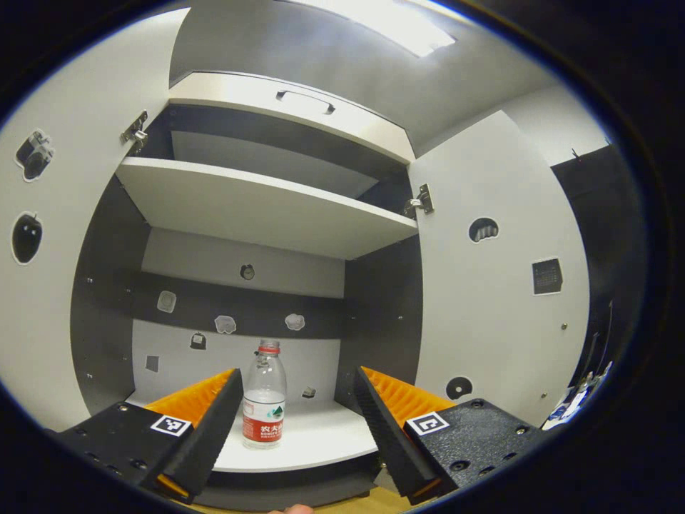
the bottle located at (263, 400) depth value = 238 millimetres
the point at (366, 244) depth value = 476 millimetres
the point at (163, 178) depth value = 225 millimetres
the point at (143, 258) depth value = 338 millimetres
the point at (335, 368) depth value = 518 millimetres
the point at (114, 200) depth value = 190 millimetres
